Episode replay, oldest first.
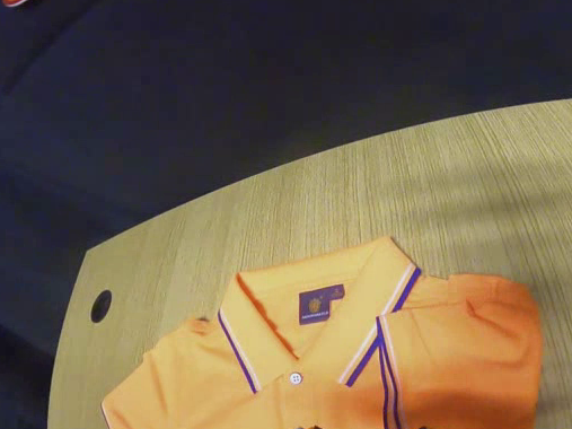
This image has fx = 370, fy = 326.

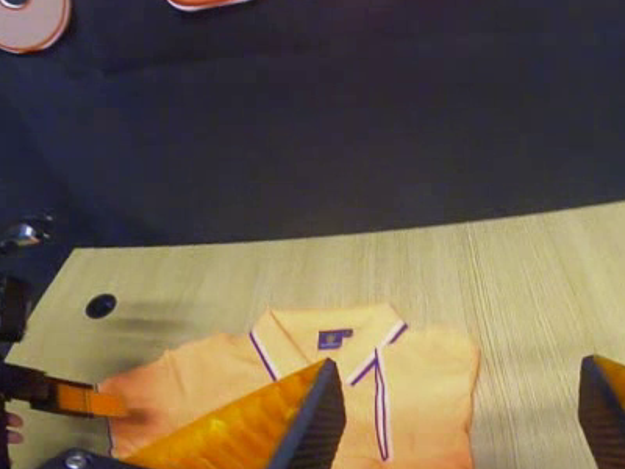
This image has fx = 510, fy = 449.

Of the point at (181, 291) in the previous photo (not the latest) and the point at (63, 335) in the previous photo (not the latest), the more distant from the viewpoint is the point at (63, 335) in the previous photo (not the latest).
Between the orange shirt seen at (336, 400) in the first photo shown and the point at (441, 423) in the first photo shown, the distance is 71 millimeters.
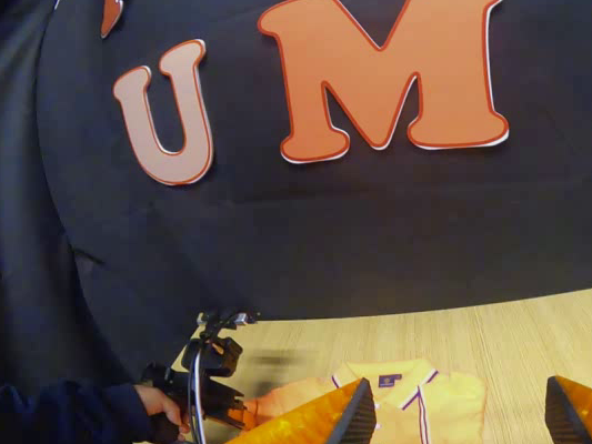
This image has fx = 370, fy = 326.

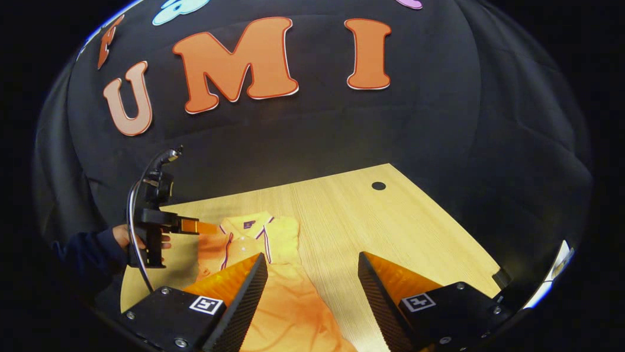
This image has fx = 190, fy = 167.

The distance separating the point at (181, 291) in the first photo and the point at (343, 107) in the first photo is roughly 258 millimeters.
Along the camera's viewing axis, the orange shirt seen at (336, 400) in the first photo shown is 201 millimeters out.
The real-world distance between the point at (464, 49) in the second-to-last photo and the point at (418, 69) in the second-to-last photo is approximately 70 millimeters.
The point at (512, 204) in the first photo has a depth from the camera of 236 millimeters.
